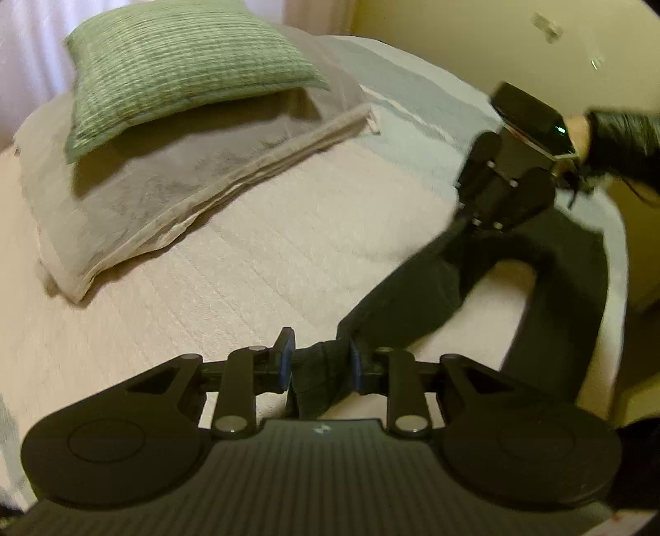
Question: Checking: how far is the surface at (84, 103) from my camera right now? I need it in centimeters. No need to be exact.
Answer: About 24 centimeters from the camera.

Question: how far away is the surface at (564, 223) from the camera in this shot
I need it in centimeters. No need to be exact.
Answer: 53 centimeters.

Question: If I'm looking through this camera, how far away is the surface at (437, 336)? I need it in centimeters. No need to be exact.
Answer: Close to 38 centimeters.

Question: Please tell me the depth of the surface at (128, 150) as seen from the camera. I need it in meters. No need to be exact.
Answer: Around 0.32 meters.

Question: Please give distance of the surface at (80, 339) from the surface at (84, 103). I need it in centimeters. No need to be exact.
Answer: I'd say 29 centimeters.

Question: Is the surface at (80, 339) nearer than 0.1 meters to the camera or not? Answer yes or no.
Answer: no

